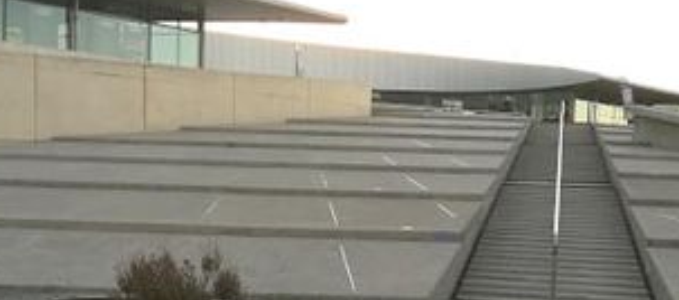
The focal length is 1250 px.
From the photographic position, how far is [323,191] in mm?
17317

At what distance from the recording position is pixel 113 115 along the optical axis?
26886 millimetres

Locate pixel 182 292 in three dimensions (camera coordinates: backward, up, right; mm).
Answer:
(-7498, -860, -948)

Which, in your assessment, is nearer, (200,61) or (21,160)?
(21,160)

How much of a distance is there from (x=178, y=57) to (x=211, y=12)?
12.7 ft

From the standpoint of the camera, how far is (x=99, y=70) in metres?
26.5

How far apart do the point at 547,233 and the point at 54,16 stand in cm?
1795

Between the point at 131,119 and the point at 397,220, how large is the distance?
13679mm

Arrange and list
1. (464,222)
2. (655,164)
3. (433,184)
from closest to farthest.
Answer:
1. (464,222)
2. (433,184)
3. (655,164)

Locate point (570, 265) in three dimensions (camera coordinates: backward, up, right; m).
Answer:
(-15.03, -1.38, 2.75)

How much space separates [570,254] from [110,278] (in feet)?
21.5

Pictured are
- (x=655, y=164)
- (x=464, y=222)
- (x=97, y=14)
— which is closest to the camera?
(x=464, y=222)

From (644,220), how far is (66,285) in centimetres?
819

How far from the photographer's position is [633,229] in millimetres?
16500

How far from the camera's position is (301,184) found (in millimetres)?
18116

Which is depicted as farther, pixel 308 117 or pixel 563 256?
pixel 308 117

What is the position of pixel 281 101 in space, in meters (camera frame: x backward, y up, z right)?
(-35.88, 1.39, -1.68)

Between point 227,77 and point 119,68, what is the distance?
554cm

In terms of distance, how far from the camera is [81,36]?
3181 cm

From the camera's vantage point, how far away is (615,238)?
54.1 feet

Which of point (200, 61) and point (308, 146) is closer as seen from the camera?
point (308, 146)

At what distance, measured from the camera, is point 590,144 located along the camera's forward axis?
31162 mm

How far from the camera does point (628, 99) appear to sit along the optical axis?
46.5 m
